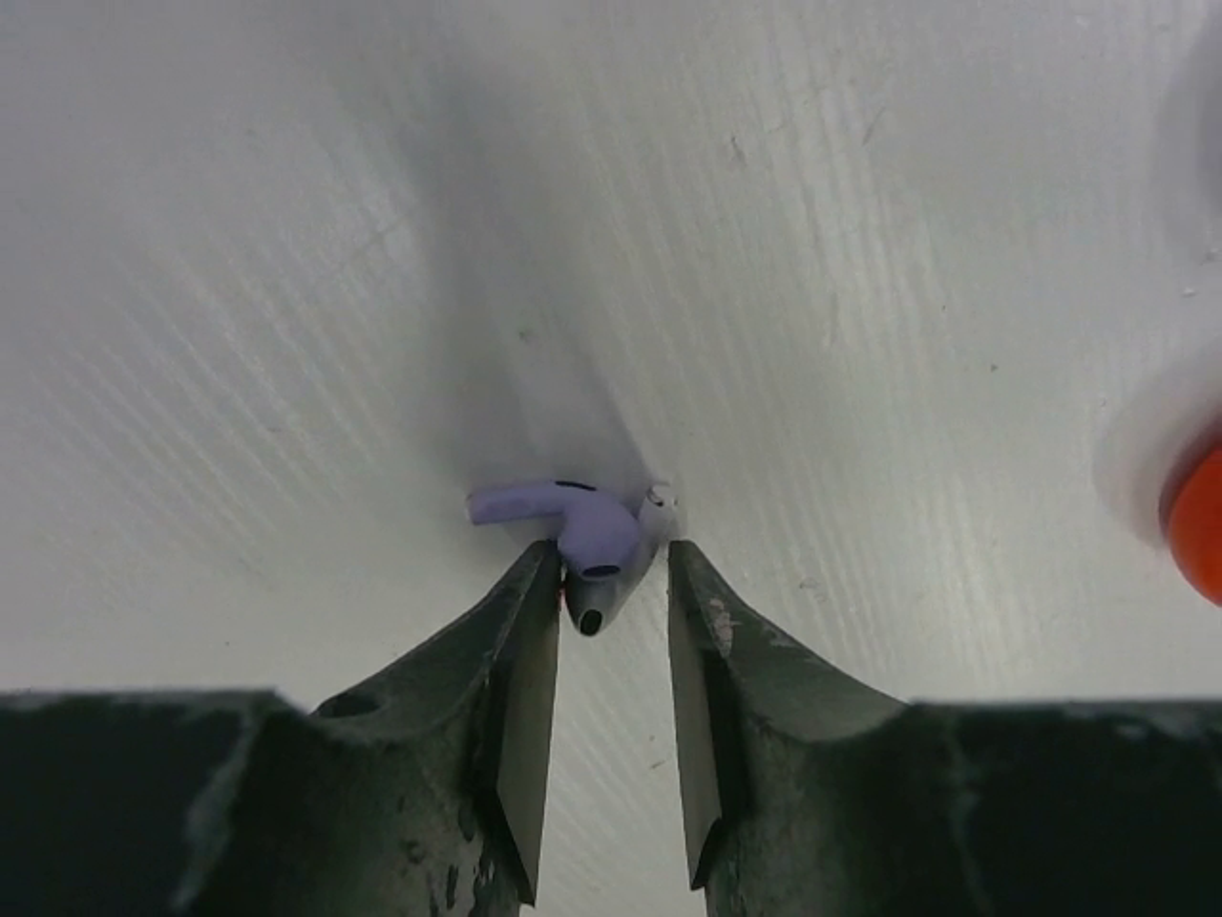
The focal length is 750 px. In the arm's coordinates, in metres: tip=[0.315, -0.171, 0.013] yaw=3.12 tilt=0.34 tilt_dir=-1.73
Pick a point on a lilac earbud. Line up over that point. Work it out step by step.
Lilac earbud: pixel (600, 533)
Where the gripper would land: (610, 553)
Error right in the image: about -0.002 m
Error up in the image: about 0.008 m
Image right, in the arm's axes = (cos(yaw), sin(yaw)) = (cos(3.12), sin(3.12)) = (-1.000, 0.022)
Image up, in the arm's axes = (-sin(yaw), cos(yaw)) = (-0.022, -1.000)
Move = error right * image right + error up * image up = -0.002 * (-1.000, 0.022) + 0.008 * (-0.022, -1.000) = (0.002, -0.008) m
Goal = tip + move = (0.315, -0.171) + (0.002, -0.008) = (0.317, -0.179) m
Distance to move = sqrt(0.002^2 + (-0.008)^2) = 0.008 m
Lined up before the move (within 0.02 m)? 0.008 < 0.02, so yes
